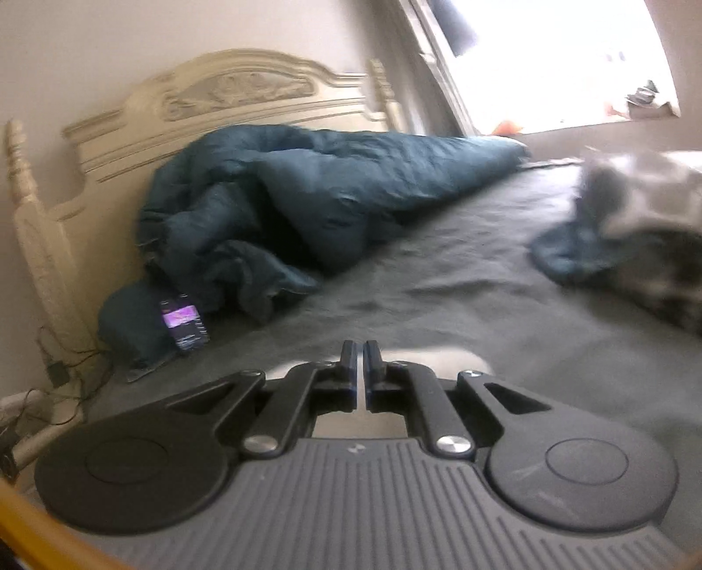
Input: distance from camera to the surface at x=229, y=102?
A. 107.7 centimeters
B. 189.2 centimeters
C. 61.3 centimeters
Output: A. 107.7 centimeters
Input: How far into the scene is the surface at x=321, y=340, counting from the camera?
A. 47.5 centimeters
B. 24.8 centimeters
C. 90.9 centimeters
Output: A. 47.5 centimeters
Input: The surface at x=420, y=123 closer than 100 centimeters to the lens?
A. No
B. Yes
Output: A. No
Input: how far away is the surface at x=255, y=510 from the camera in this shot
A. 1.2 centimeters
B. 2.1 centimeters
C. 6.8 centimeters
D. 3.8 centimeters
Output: D. 3.8 centimeters
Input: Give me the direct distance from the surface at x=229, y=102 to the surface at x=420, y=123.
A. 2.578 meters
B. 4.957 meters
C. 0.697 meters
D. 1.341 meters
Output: D. 1.341 meters
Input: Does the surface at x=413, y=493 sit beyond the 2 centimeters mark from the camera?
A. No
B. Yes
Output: B. Yes
